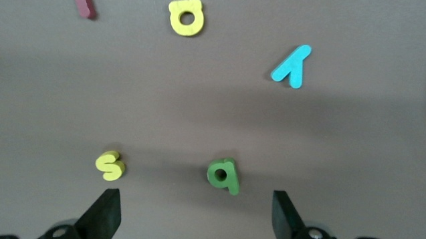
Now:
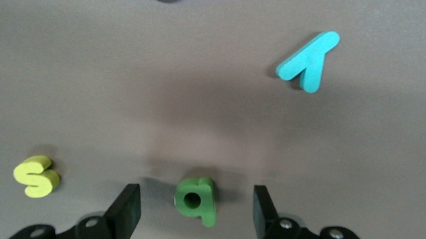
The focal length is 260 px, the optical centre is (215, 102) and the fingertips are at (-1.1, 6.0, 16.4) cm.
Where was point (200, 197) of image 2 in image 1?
[226, 172]
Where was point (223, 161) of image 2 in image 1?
[240, 144]
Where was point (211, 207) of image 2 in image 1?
[235, 179]
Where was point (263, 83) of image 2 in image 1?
[263, 85]
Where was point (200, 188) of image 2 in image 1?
[226, 165]
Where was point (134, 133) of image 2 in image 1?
[175, 129]
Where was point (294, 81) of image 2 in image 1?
[284, 81]
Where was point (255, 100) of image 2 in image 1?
[258, 97]
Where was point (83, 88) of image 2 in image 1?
[139, 100]
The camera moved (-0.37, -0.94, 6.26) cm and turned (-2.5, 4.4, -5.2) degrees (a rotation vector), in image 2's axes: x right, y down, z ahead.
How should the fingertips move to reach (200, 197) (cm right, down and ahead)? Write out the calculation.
Same point in image 1: (226, 172)
Lens distortion: small
With the camera's turn undone = (226, 172) rotated by (2.5, -4.4, 5.2) degrees = (200, 160)
Disparity in y = 160 - 197 = -37 px
Pixels from centre = 160 - 102 = 58 px
Depth = (focal length * move down - pixels from centre * move ahead) / disparity = (260 * (-0.94) - 58 * 6.26) / (-37) = (-244.4 - 363.08) / (-37) = -607.48 / (-37) = 16.4 cm
Right of the camera = (x - centre x) * depth / focal length = (200 - 215) * 16.4 / 260 = -0.9 cm
Down from the camera = (y - centre y) * depth / focal length = (197 - 102) * 16.4 / 260 = 6.0 cm
Offset = (right, down, depth) - fingertips = (-0.9, 6.0, 16.4) - (-1.1, 6.0, 16.4) = (0.2, 0.0, 0.0) cm
Is that point where the fingertips would close? yes
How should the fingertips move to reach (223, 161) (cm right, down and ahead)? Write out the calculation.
Same point in image 1: (240, 144)
Lens distortion: small
With the camera's turn undone = (240, 144) rotated by (2.5, -4.4, 5.2) degrees = (217, 133)
Disparity in y = 133 - 161 = -28 px
Pixels from centre = 133 - 102 = 31 px
Depth = (focal length * move down - pixels from centre * move ahead) / disparity = (260 * (-0.94) - 31 * 6.26) / (-28) = (-244.4 - 194.06) / (-28) = -438.46 / (-28) = 15.7 cm
Right of the camera = (x - centre x) * depth / focal length = (223 - 215) * 15.7 / 260 = 0.5 cm
Down from the camera = (y - centre y) * depth / focal length = (161 - 102) * 15.7 / 260 = 3.6 cm
Offset = (right, down, depth) - fingertips = (0.5, 3.6, 15.7) - (-1.1, 6.0, 16.4) = (1.6, -2.4, -0.7) cm
Is that point where the fingertips would close? no
